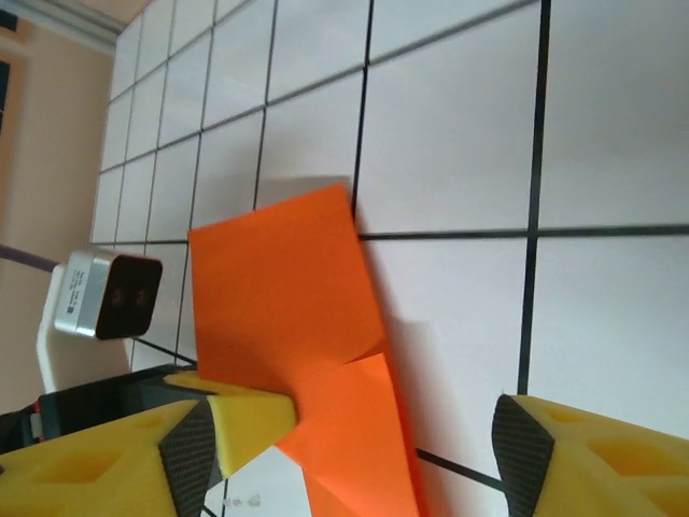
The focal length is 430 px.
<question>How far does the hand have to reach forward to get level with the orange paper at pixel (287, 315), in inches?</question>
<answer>4.7 inches</answer>
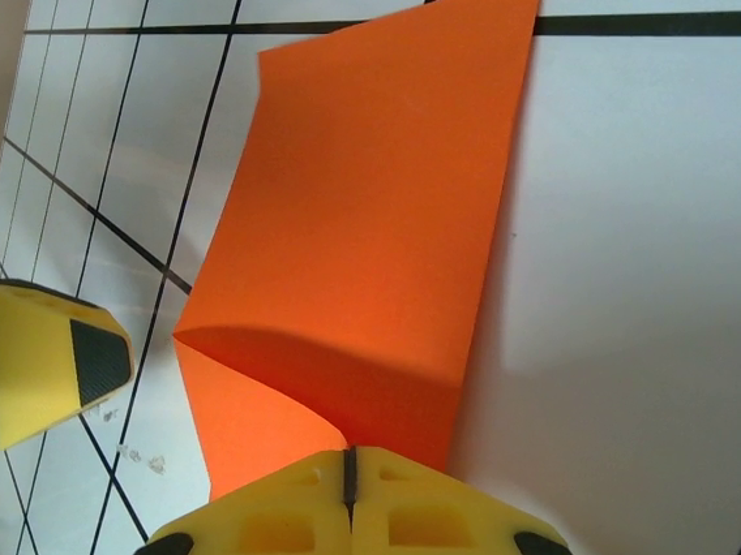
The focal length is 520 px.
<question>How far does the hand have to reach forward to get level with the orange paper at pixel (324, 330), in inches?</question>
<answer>1.8 inches</answer>
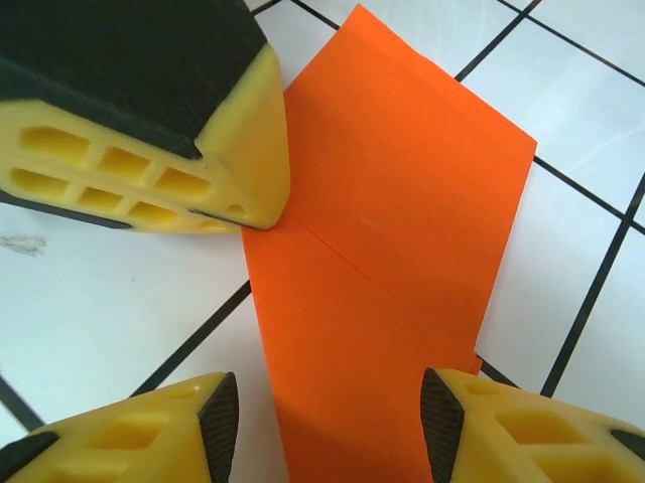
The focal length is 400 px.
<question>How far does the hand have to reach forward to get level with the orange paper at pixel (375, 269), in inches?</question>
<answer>2.2 inches</answer>
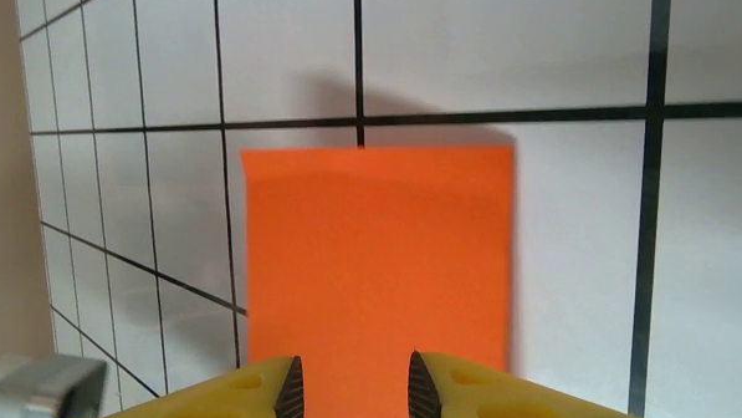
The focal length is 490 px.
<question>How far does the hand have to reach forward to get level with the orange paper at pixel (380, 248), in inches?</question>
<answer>3.5 inches</answer>
